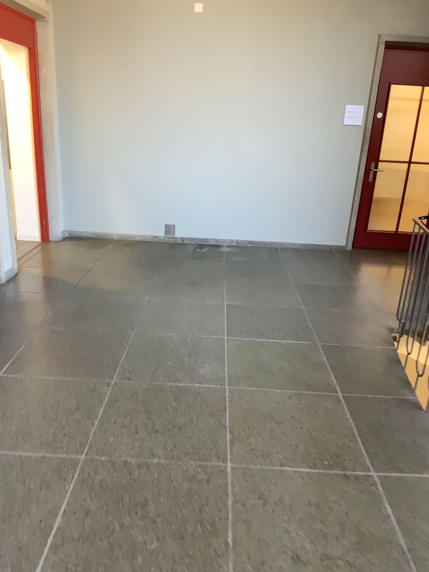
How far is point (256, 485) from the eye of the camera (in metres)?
2.13

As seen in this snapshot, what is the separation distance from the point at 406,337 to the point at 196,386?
159 cm

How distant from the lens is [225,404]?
2.70 metres

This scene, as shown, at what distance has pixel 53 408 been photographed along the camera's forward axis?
8.38 feet

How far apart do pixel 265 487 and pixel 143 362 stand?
126 centimetres

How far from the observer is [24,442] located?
2.28 metres

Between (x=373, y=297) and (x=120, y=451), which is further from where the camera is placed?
(x=373, y=297)

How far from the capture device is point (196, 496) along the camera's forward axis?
2.04m

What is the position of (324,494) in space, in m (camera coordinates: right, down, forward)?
(0.49, 0.94, 2.10)

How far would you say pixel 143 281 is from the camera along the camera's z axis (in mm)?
4520

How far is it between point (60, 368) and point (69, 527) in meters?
1.24

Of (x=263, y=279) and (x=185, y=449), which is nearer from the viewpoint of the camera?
(x=185, y=449)

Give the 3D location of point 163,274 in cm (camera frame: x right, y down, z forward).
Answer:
(-50, -5, 473)

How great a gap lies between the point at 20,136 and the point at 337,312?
3442mm

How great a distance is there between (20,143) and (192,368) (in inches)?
120

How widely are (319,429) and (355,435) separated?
0.18 metres

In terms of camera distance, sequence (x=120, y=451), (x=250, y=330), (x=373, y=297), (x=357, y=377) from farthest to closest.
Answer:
(x=373, y=297)
(x=250, y=330)
(x=357, y=377)
(x=120, y=451)

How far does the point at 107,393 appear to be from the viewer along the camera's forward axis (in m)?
2.73

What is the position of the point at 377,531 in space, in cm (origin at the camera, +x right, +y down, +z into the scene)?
(66, 102, 192)

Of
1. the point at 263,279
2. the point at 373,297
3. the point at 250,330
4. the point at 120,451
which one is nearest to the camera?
the point at 120,451

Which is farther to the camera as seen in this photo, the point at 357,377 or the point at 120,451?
the point at 357,377

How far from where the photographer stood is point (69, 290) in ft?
13.7

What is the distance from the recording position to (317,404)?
275cm
